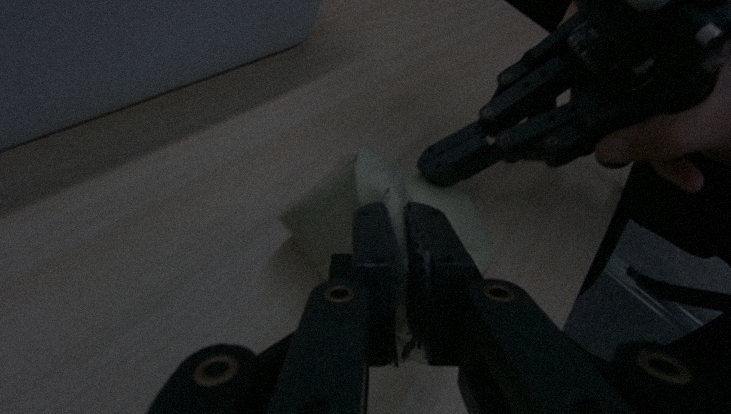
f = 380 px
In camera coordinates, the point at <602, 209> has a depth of 28cm.
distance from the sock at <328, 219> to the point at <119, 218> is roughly 10cm
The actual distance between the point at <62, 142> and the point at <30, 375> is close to 10cm.
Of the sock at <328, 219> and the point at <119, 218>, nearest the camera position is the sock at <328, 219>.
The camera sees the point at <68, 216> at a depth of 15cm.
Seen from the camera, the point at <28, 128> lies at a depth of 16cm.
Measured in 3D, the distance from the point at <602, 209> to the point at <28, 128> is 34cm.
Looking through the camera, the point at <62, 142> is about 17cm away.
